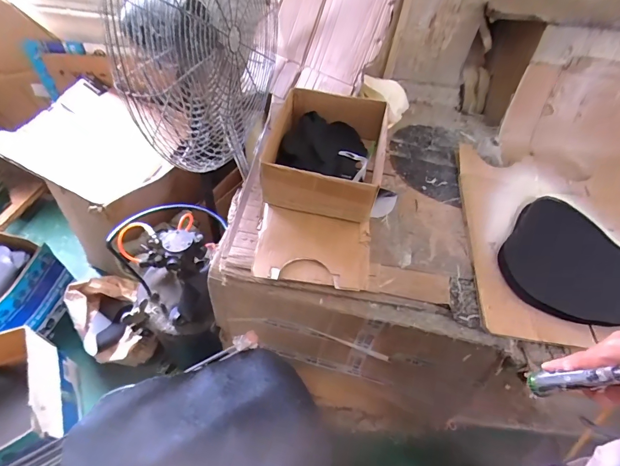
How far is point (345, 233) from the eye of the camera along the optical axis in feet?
2.856

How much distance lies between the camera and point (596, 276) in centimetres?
93.9

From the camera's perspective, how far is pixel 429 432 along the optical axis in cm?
128.2

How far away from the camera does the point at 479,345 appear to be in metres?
0.769

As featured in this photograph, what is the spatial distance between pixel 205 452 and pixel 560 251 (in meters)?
0.982

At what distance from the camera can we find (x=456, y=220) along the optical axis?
3.056ft

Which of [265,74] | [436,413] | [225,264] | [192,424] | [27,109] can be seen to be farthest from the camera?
[27,109]

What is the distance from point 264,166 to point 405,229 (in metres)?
0.394

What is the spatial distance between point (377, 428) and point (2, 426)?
1238 millimetres

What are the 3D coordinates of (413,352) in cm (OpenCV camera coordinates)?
(24.7, 28.5, 83.3)

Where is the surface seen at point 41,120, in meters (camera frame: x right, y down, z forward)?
(-1.137, -0.474, 1.475)

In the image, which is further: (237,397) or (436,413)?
(436,413)

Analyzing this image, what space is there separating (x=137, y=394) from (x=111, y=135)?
146.0 centimetres

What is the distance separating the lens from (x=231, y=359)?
589 mm

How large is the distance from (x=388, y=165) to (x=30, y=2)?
1779mm

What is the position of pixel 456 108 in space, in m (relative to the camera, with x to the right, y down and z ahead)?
(0.556, -0.469, 1.321)

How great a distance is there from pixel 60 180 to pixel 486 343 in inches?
57.47

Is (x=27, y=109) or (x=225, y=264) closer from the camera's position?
(x=225, y=264)

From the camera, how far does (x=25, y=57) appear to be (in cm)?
161.9

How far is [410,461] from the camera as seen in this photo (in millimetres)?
1282

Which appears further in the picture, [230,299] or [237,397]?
[230,299]

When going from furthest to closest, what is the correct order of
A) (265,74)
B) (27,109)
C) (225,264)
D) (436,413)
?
(27,109)
(265,74)
(436,413)
(225,264)

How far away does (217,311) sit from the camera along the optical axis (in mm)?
893
